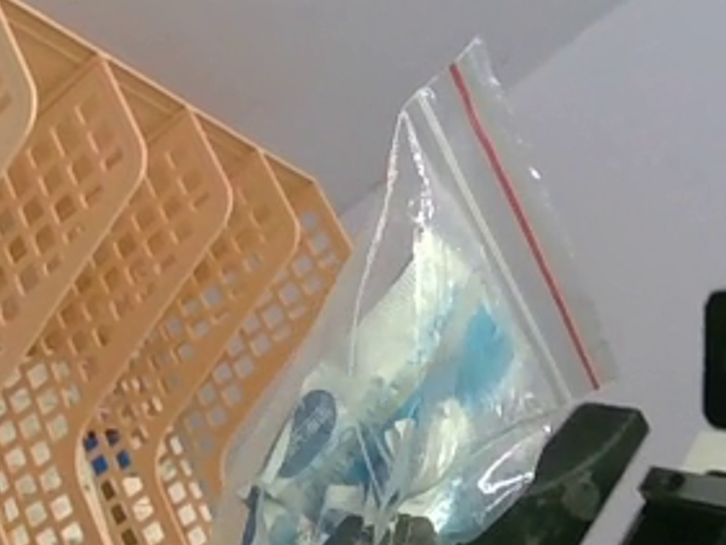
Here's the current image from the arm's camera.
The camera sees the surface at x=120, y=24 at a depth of 66.6 centimetres.
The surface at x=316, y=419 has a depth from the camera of 15.8 centimetres.
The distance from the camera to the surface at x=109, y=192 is 57.4 centimetres.
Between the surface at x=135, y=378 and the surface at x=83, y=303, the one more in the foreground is the surface at x=83, y=303.
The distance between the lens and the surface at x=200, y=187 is 65.9 centimetres.
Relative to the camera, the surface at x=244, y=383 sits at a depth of 79.4 centimetres.
